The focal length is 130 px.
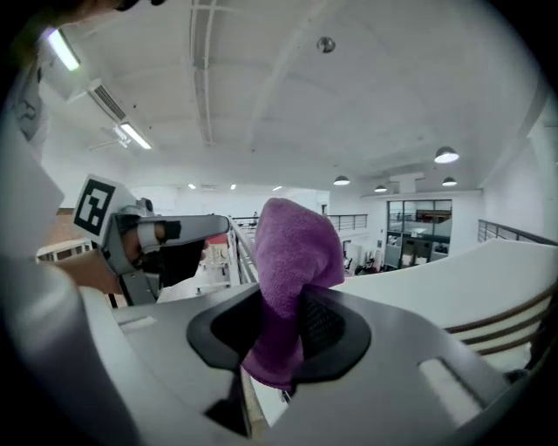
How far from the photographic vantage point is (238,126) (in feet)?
9.87

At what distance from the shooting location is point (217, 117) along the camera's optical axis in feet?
8.33

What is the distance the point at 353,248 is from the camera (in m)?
7.70

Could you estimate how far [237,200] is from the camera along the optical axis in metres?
7.29

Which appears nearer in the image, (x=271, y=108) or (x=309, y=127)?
(x=271, y=108)

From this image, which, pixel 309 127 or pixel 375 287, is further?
pixel 309 127

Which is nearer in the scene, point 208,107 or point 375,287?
point 375,287

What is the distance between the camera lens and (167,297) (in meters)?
1.40

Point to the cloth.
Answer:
(292, 262)

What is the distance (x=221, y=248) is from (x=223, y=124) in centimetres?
315.4

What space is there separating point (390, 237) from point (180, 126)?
32.034 feet

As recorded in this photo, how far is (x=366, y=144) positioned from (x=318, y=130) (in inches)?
68.29

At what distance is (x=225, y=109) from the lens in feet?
7.64

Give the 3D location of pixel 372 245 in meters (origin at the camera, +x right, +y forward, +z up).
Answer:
(5.319, 6.613, -1.502)

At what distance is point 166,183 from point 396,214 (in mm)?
10092

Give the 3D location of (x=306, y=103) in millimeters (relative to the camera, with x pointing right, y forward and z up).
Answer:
(568, 2307, 2564)

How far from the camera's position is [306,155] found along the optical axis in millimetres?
4695

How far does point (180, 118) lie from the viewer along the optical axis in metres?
2.13
